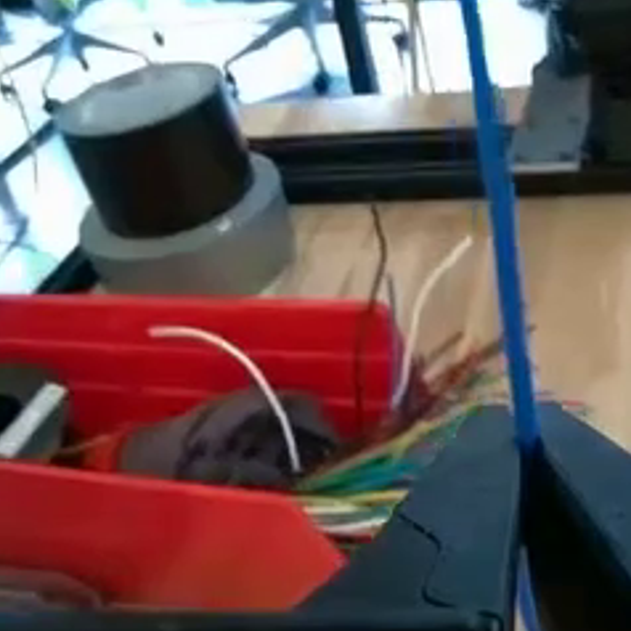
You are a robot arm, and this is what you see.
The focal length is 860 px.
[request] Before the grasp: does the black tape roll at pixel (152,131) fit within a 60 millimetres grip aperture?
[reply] no
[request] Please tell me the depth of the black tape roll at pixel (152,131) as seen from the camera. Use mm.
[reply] about 480 millimetres
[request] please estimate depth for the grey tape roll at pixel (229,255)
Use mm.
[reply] about 519 millimetres
